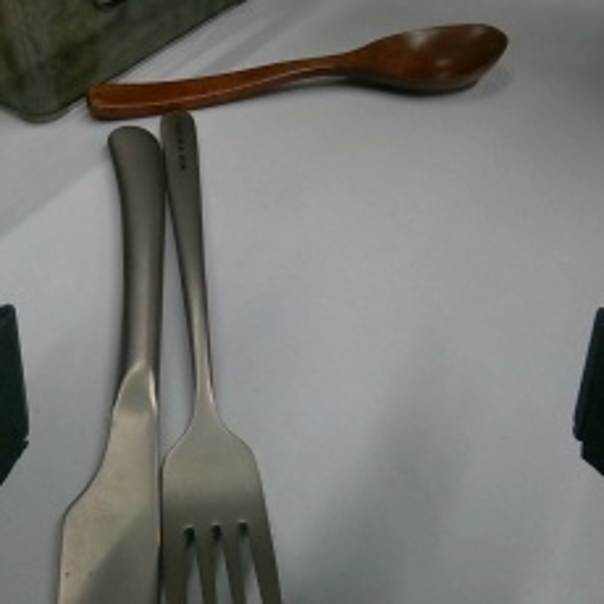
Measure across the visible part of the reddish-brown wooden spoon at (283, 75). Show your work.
Real size ≈ 17.6 cm
Edge pixels: (86, 95), (502, 53)
Size in pixels = sqrt((502 - 86)^2 + (95 - 53)^2) = 418 px
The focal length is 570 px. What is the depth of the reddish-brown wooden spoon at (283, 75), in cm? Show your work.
Distance from the camera = focal length * real size / size in pixels = 570 * 17.6 / 418 = 24.0 cm
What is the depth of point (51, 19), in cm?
19.6
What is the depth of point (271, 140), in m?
0.22
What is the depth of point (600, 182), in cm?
22.1
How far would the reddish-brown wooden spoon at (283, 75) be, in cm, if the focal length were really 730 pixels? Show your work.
Distance from the camera = focal length * real size / size in pixels = 730 * 17.6 / 418 = 30.7 cm
